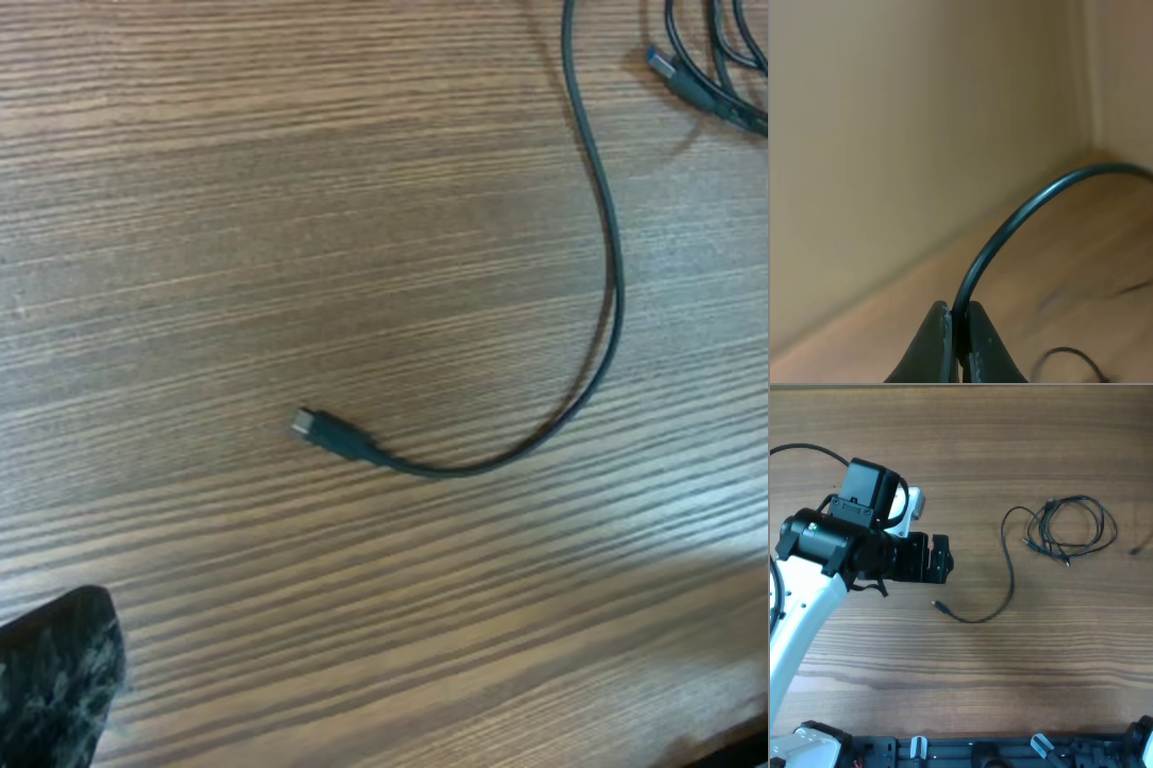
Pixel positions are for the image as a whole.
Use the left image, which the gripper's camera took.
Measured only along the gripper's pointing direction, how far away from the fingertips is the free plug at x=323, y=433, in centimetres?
16.8
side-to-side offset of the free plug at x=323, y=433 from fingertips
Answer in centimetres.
5.4 to the left
